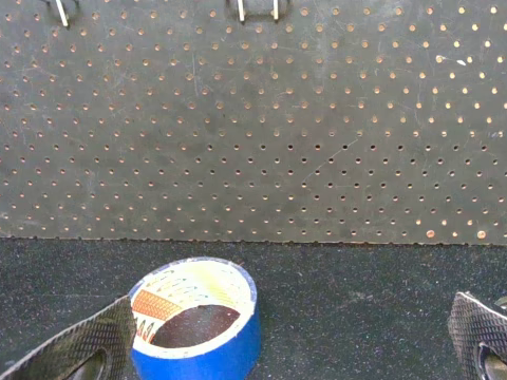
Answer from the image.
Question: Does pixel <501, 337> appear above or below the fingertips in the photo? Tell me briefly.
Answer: Pixel <501, 337> appears below the fingertips in the photo.

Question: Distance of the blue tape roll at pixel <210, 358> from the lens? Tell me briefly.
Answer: Roughly 20.9 cm.

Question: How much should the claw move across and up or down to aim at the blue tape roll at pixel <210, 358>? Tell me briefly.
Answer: Just 5.1 cm to the left and 11.3 cm down.

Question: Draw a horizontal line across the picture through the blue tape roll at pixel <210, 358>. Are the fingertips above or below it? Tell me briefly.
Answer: In the picture, the fingertips are above the blue tape roll at pixel <210, 358>.

